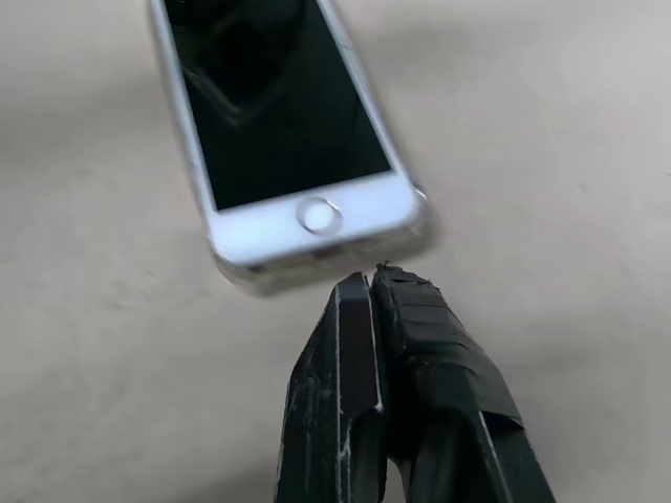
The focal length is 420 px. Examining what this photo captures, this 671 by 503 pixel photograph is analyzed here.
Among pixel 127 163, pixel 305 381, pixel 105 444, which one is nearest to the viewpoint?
pixel 305 381

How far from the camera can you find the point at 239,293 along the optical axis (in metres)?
0.111

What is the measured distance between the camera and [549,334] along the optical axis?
115 millimetres

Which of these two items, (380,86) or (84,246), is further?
(380,86)

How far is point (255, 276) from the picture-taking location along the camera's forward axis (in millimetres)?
111

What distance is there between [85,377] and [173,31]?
0.106 m

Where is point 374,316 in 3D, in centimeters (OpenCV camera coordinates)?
(0.8, 1.2, 7.4)

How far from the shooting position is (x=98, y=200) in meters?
0.115

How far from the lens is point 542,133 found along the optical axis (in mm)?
140

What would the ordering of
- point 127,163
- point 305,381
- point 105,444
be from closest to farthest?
point 305,381
point 105,444
point 127,163

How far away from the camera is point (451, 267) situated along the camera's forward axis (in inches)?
4.73

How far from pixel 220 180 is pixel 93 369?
0.189 feet

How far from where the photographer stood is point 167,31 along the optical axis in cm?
13.1

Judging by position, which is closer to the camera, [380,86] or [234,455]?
[234,455]

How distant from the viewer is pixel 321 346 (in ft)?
0.221

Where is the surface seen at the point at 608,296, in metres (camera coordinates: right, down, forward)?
(0.083, 0.013, 0.123)

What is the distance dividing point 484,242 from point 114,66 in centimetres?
12.7

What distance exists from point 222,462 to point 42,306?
0.061 metres

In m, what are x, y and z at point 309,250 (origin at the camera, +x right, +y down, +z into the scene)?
(-0.005, 0.000, 0.110)

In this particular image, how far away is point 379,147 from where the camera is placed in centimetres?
12.3

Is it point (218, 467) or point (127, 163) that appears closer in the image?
point (218, 467)
